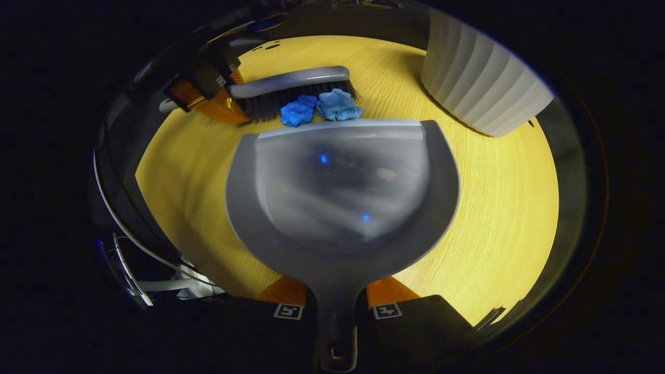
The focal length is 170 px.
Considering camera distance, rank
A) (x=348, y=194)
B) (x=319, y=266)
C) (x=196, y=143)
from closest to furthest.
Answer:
(x=319, y=266), (x=348, y=194), (x=196, y=143)

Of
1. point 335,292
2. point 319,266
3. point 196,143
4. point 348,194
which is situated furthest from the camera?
point 196,143

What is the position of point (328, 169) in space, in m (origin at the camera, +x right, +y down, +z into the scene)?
(-0.005, -0.024, 0.159)

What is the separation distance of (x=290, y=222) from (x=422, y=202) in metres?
0.13

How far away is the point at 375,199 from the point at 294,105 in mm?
142

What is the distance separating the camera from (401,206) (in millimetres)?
141

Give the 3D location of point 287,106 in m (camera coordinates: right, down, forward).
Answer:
(-0.052, -0.109, 0.160)

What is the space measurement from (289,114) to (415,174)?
149 millimetres

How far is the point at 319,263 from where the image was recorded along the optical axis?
0.12 meters

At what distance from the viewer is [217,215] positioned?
161 mm

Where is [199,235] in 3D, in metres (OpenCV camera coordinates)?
(-0.175, 0.065, 0.157)

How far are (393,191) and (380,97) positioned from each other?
147 millimetres

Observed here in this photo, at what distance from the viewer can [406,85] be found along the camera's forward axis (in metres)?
0.19

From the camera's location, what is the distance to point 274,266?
107 millimetres

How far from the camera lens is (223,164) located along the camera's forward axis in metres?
0.18

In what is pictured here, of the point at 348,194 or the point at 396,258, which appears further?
the point at 348,194

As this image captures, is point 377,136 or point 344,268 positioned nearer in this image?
point 344,268

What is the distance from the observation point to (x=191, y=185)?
0.18 m

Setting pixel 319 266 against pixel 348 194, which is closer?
pixel 319 266

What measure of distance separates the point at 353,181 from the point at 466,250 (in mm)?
149

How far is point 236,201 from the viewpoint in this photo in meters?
0.13

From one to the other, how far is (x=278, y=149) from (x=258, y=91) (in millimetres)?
79

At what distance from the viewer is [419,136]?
5.88 inches
